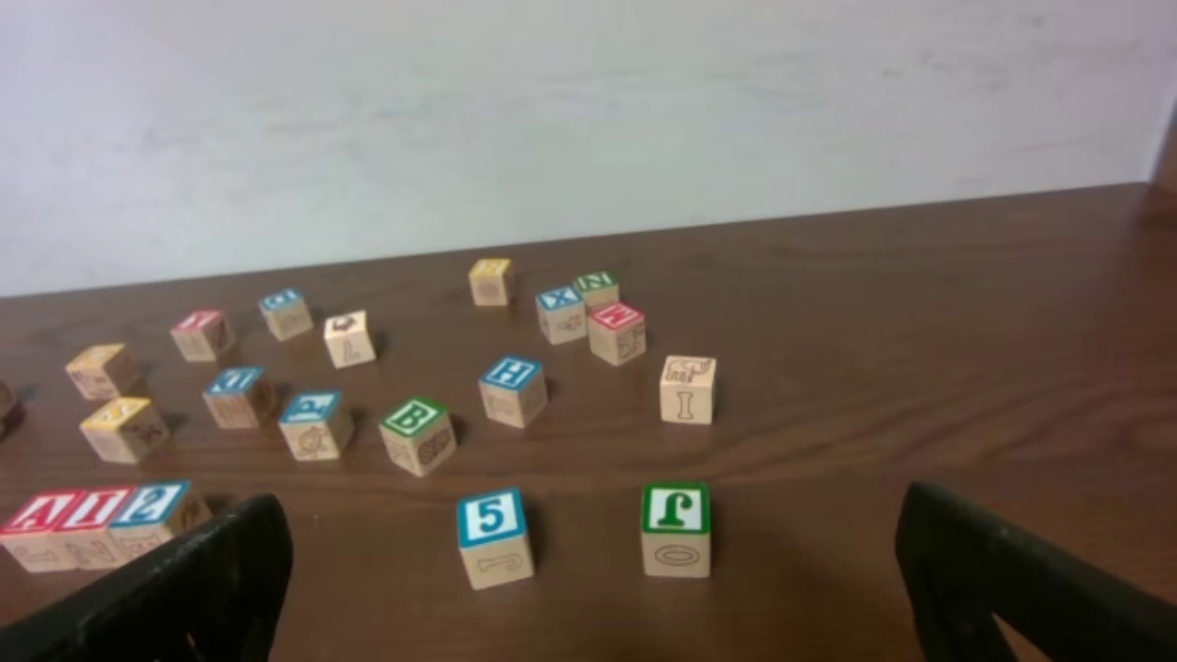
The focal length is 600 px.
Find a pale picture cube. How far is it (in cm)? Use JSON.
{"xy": [414, 425], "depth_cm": 33.8}
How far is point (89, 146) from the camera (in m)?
0.57
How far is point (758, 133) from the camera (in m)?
0.58
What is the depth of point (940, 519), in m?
0.08
